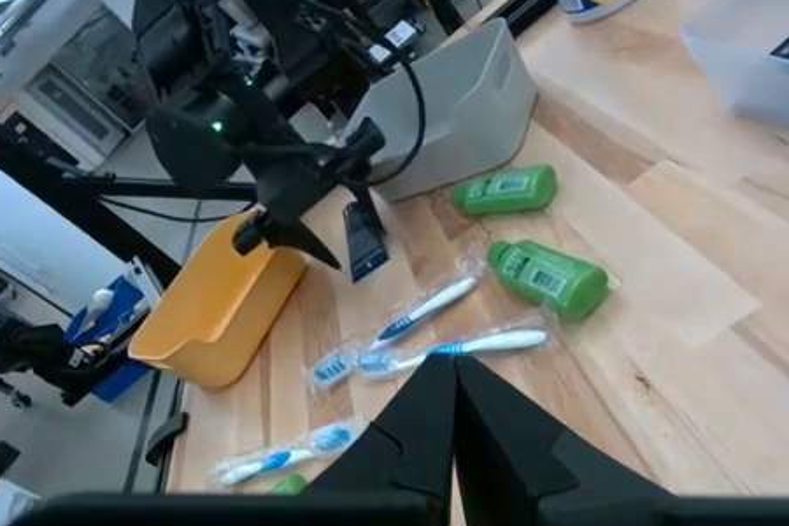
<question>How wide do my fingers need to spread to hold the green bottle @ 560,281 in m?</question>
<answer>0.037 m</answer>
<question>From where this photo was taken, how far away is the green bottle @ 560,281 in m?</question>
<answer>0.361 m</answer>
<question>Along the viewing direction, how far away is the toothbrush @ 381,365 in m?</question>
<answer>0.449 m</answer>
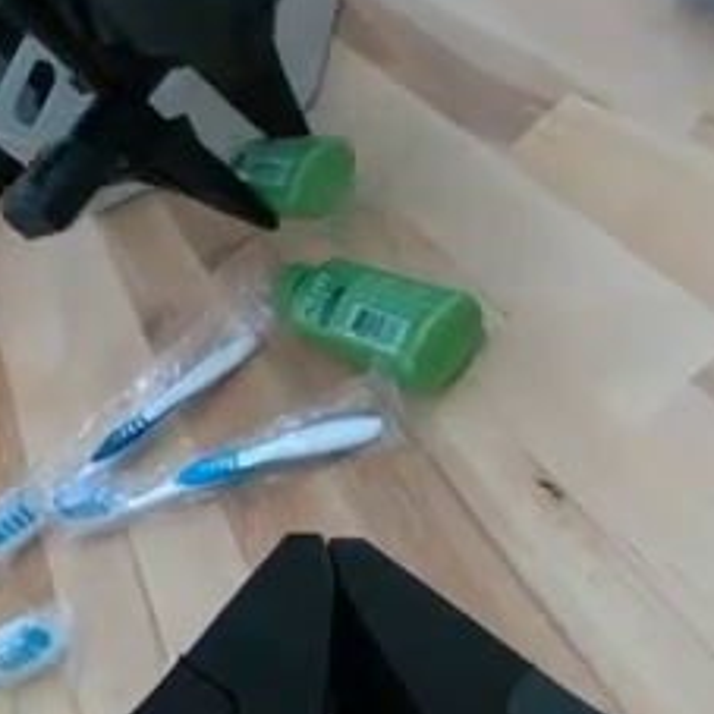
<question>From where this photo was taken, how far away is the green bottle @ 394,322 in m?</question>
<answer>0.362 m</answer>
<question>Along the viewing direction, how far away is the toothbrush @ 99,507 in m?</question>
<answer>0.443 m</answer>
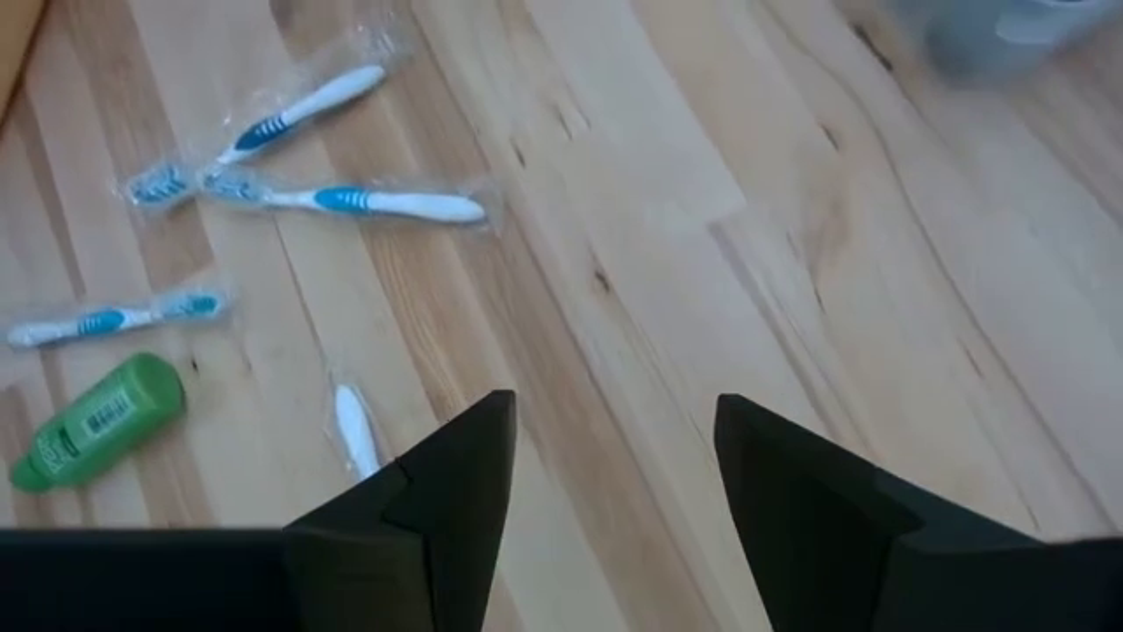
<question>From where this photo was taken, how far away is the white-blue toothbrush @ 165,185 in m?</question>
<answer>0.317 m</answer>
<question>Along the viewing direction, how far away is the green bottle in m?</question>
<answer>0.290 m</answer>
